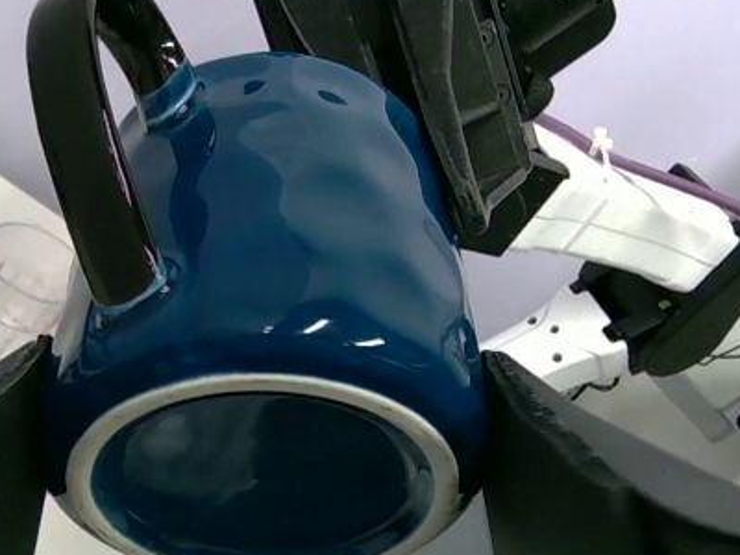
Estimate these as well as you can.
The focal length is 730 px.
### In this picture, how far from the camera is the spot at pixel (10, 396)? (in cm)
11.1 cm

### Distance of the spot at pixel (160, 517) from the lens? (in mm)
129 mm

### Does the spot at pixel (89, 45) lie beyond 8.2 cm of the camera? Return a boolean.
True

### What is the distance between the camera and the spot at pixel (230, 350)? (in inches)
4.0 in

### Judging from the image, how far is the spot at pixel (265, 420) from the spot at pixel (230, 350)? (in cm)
2.7 cm

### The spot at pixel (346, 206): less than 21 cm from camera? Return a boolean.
True

